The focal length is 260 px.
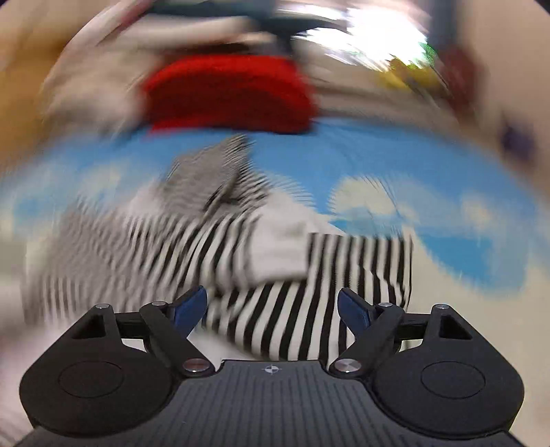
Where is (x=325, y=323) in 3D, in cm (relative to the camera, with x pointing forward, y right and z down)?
(24.6, 5.2, 9.4)

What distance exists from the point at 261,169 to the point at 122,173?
34.0cm

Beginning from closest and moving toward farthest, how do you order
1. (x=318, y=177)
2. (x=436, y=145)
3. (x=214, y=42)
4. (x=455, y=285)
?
(x=455, y=285) < (x=318, y=177) < (x=214, y=42) < (x=436, y=145)

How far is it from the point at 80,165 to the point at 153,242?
54.9cm

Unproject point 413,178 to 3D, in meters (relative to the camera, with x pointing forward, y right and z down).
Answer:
(0.565, 0.345, -0.130)

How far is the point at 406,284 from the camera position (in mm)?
288

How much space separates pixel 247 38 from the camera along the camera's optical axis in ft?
2.351

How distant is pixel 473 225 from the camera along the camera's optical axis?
411 mm

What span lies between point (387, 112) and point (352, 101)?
0.196 metres

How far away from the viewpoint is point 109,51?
66.0 cm

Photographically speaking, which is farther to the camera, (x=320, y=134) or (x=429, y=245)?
(x=320, y=134)

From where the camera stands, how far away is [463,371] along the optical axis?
0.045m

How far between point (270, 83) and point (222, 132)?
22.4cm

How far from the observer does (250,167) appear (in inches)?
20.16

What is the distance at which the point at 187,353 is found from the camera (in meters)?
0.062

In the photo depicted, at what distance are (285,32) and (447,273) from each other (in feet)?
3.034

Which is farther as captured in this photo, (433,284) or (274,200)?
(274,200)

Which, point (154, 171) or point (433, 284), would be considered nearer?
point (433, 284)

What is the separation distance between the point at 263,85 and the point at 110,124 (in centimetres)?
58.2

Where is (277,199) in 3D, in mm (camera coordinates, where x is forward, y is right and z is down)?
(410, 5, -50)

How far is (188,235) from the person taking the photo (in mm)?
340

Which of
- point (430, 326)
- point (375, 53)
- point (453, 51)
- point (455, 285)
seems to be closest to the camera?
point (430, 326)

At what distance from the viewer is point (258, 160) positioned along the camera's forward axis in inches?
23.74
